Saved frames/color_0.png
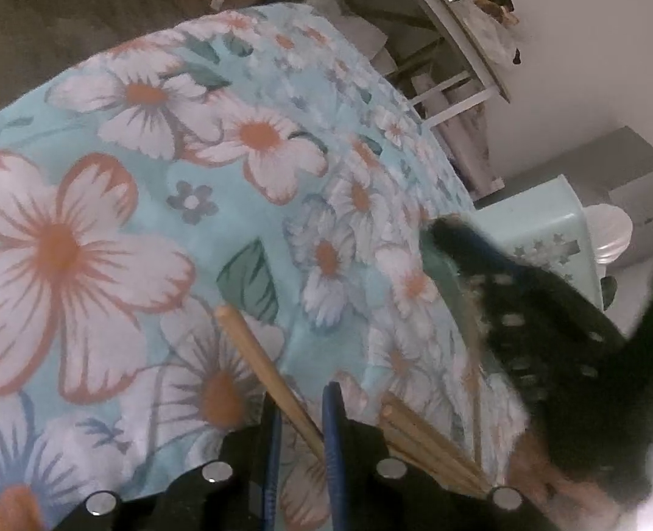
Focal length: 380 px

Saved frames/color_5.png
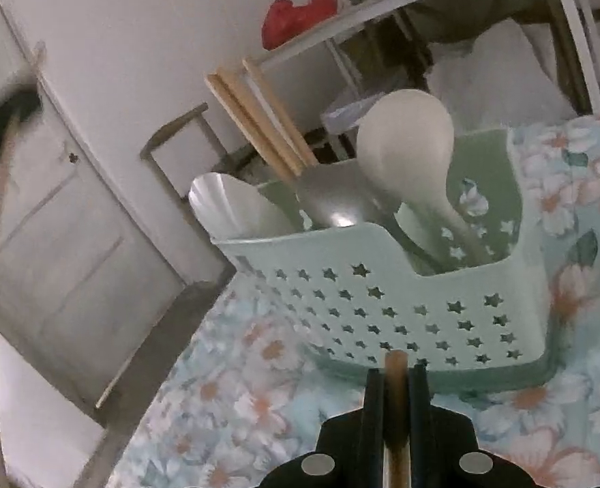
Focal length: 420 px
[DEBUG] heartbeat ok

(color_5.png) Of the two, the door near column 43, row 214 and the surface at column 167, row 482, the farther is the door near column 43, row 214.
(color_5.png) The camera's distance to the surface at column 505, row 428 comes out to 7.5in.
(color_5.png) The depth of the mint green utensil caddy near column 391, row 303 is 8.1in.
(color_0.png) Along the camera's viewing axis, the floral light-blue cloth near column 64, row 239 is 3.2in out.
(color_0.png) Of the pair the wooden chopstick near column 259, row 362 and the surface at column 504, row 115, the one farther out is the surface at column 504, row 115.
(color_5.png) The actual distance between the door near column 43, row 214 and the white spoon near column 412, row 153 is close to 74.6in.
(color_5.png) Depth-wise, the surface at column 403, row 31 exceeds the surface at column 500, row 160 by 72.9in.
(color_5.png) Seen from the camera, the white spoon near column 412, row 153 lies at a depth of 7.8in.
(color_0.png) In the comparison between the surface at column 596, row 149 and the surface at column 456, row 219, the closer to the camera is the surface at column 456, row 219.
